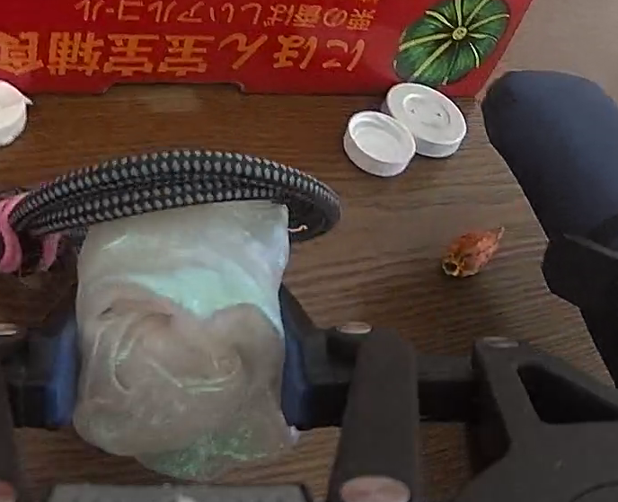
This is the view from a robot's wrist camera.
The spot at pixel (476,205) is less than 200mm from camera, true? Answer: Nope
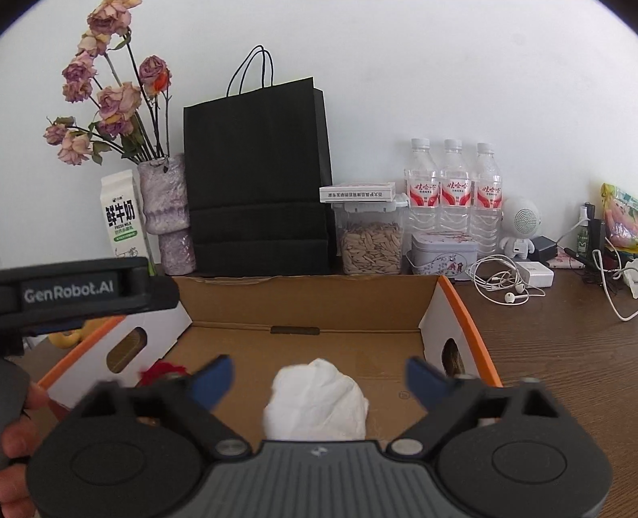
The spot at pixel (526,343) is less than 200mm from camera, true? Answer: Nope
